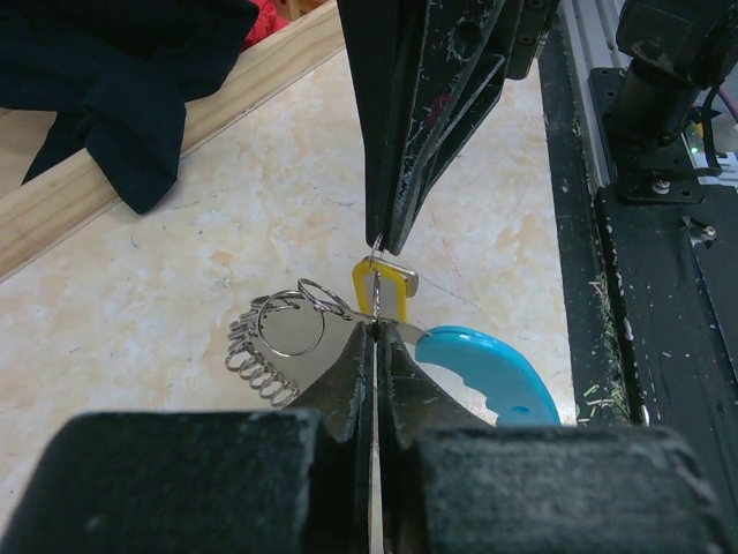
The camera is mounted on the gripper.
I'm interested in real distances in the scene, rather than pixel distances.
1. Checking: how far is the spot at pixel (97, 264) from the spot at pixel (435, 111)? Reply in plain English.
A straight line from the spot at pixel (97, 264) to the spot at pixel (435, 111) would be 35.6 centimeters long.
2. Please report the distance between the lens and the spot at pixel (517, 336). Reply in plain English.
From the lens, the spot at pixel (517, 336) is about 32.4 centimeters away.
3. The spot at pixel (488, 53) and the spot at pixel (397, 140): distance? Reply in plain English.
The direct distance between the spot at pixel (488, 53) and the spot at pixel (397, 140) works out to 4.7 centimeters.
